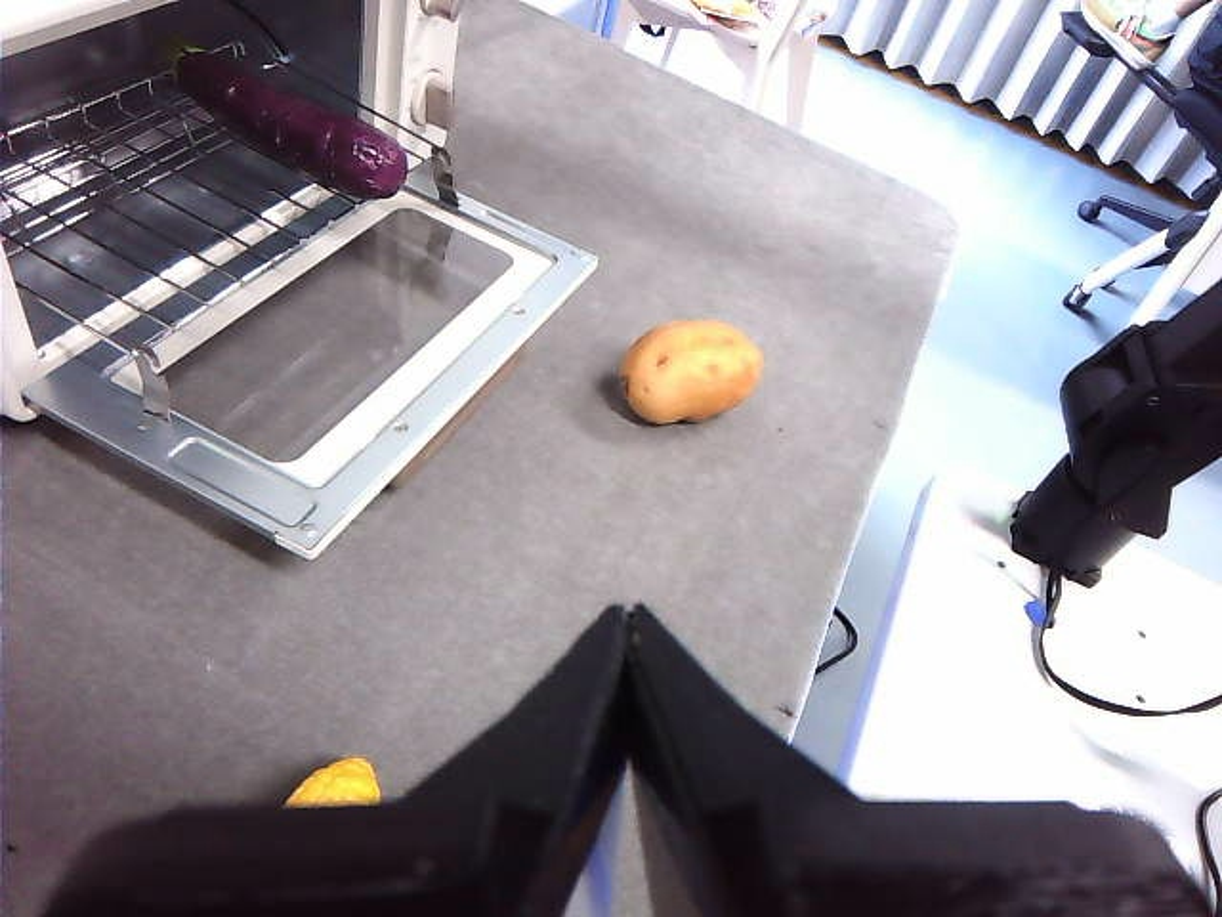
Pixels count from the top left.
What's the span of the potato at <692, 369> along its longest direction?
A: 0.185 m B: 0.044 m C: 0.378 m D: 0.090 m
D: 0.090 m
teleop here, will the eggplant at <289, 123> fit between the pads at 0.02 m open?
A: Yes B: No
B: No
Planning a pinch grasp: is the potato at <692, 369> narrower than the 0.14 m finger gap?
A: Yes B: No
A: Yes
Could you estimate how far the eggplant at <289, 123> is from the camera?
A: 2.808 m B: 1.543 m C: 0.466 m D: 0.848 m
C: 0.466 m
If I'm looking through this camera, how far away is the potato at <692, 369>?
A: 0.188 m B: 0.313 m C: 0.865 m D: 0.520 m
D: 0.520 m
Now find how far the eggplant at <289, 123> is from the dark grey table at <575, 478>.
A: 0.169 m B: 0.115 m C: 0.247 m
C: 0.247 m
